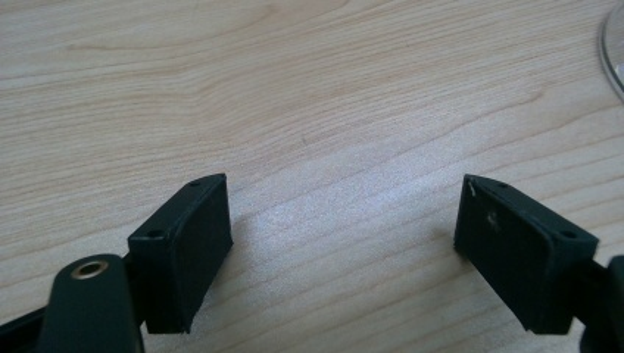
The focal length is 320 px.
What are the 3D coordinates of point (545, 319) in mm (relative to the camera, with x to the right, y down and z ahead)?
(47, 29, 64)

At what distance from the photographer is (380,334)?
91mm

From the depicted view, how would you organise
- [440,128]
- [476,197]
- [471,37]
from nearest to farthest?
1. [476,197]
2. [440,128]
3. [471,37]

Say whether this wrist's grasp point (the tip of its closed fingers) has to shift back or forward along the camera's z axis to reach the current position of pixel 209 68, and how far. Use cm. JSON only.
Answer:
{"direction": "forward", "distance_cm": 2.8}

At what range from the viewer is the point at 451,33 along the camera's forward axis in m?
0.15

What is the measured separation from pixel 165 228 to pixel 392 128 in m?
0.09

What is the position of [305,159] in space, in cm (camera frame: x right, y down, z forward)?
(-0.3, -0.6, 11.9)

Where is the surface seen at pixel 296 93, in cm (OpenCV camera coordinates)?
(-0.7, -3.5, 13.5)

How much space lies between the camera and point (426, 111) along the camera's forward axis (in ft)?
0.43

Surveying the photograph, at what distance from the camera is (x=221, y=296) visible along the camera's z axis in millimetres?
96

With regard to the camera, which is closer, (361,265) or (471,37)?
(361,265)

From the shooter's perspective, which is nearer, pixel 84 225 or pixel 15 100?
pixel 84 225

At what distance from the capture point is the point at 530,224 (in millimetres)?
64

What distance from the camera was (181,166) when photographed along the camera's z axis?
4.61 inches

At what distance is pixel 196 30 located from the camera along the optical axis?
0.15m

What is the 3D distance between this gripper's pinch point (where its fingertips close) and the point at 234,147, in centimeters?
4.4

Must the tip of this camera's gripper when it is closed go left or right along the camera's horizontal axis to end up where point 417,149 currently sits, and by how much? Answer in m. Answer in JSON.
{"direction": "right", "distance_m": 0.030}

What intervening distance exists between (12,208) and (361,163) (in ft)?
0.40

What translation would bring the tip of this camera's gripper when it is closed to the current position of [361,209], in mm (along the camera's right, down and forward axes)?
(7, 4, -4)

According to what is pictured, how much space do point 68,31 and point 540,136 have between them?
0.711 ft

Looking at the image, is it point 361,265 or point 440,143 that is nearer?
point 361,265

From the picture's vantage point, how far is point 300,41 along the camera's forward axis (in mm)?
150

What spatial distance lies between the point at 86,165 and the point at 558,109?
0.614ft

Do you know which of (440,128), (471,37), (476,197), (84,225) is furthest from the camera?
(471,37)

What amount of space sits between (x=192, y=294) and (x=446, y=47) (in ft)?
0.48

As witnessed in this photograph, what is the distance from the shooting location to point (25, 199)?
0.362ft
